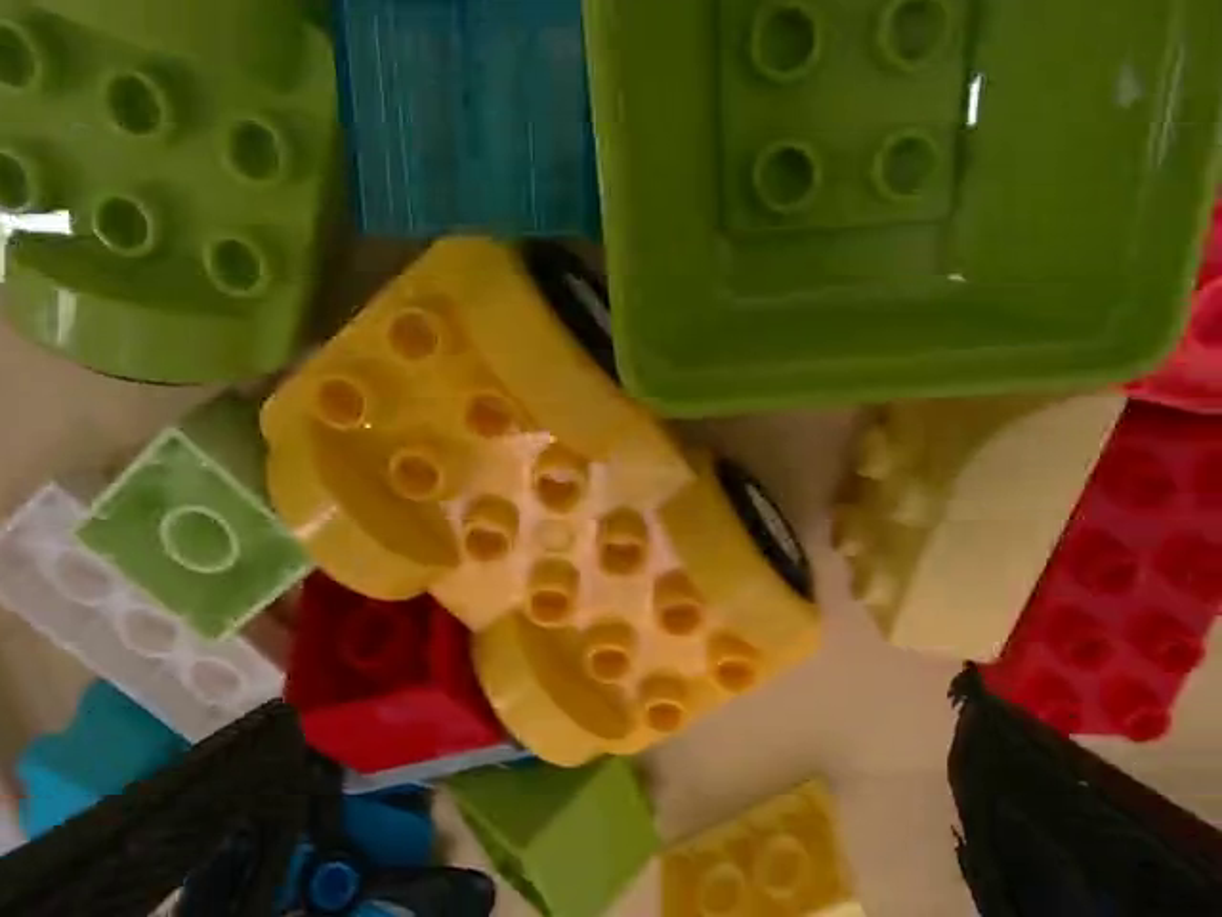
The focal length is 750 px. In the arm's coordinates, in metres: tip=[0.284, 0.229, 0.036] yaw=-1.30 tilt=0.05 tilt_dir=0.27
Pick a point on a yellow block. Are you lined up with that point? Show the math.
Yellow block: pixel (965, 488)
Spot straight below the gripper: (630, 582)
Gap right in the image ≈ 0.051 m
Gap up in the image ≈ 0.022 m
Image right, in the arm's axes = (cos(yaw), sin(yaw)) = (cos(-1.30), sin(-1.30)) = (0.267, -0.964)
Image up, in the arm's axes = (-sin(yaw), cos(yaw)) = (0.964, 0.267)
Move = gap right × image right + gap up × image up = 0.051 × (0.267, -0.964) + 0.022 × (0.964, 0.267) = (0.035, -0.043) m
New position = tip + move = (0.284, 0.229) + (0.035, -0.043) = (0.319, 0.186) m
Length of the move = √(0.035² + (-0.043)²) = 0.055 m
Lined up (within 0.02 m)? 0.055 ≥ 0.02, so no
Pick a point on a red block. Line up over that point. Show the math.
Red block: pixel (384, 692)
Spot straight below the gripper: (630, 582)
Gap right in the image ≈ -0.044 m
Gap up in the image ≈ -0.019 m
Image right, in the arm's axes = (cos(yaw), sin(yaw)) = (cos(-1.30), sin(-1.30)) = (0.267, -0.964)
Image up, in the arm's axes = (-sin(yaw), cos(yaw)) = (0.964, 0.267)
Move = gap right × image right + gap up × image up = -0.044 × (0.267, -0.964) + (-0.019) × (0.964, 0.267) = (-0.030, 0.037) m
New position = tip + move = (0.284, 0.229) + (-0.030, 0.037) = (0.254, 0.266) m
Length of the move = √((-0.030)² + 0.037²) = 0.048 m
Already lined up (within 0.02 m)? 0.048 ≥ 0.02, so no
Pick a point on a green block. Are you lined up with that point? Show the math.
Green block: pixel (188, 526)
Spot straight below the gripper: (630, 582)
Gap right in the image ≈ -0.076 m
Gap up in the image ≈ 0.010 m
Image right, in the arm's axes = (cos(yaw), sin(yaw)) = (cos(-1.30), sin(-1.30)) = (0.267, -0.964)
Image up, in the arm's axes = (-sin(yaw), cos(yaw)) = (0.964, 0.267)
Move = gap right × image right + gap up × image up = -0.076 × (0.267, -0.964) + 0.010 × (0.964, 0.267) = (-0.011, 0.076) m
New position = tip + move = (0.284, 0.229) + (-0.011, 0.076) = (0.273, 0.305) m
Length of the move = √((-0.011)² + 0.076²) = 0.077 m
Lined up (within 0.02 m)? 0.077 ≥ 0.02, so no
